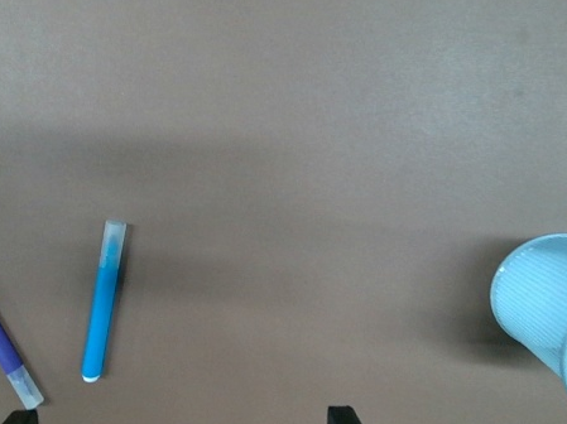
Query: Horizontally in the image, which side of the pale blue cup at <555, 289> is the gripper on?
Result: Left
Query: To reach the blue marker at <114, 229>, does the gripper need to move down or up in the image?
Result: Up
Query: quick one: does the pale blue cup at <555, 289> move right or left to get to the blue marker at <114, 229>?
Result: Left
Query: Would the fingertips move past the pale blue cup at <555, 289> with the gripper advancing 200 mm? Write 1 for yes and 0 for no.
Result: 1
